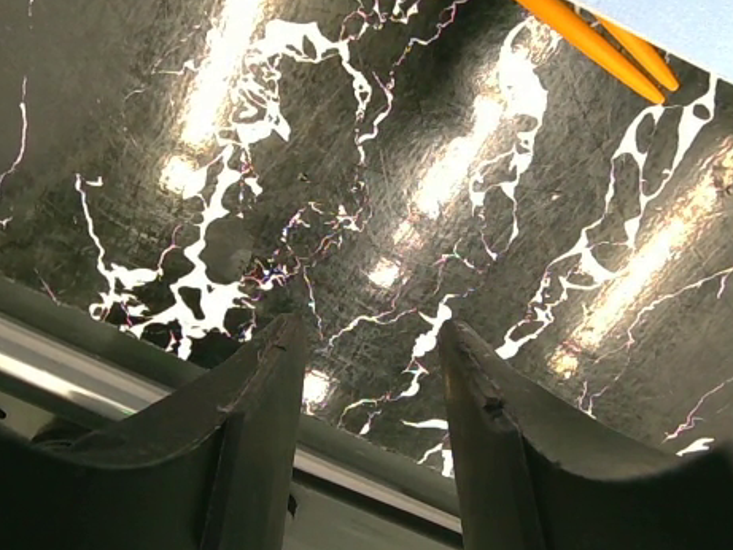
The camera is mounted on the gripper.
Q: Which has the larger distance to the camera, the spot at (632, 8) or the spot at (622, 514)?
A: spot at (632, 8)
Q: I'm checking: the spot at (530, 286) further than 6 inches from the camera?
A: Yep
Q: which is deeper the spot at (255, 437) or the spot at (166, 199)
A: spot at (166, 199)
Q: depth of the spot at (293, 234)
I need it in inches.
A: 10
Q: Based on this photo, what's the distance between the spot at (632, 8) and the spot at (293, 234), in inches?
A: 6
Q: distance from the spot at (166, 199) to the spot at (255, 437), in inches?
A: 7
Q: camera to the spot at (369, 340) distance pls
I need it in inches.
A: 11
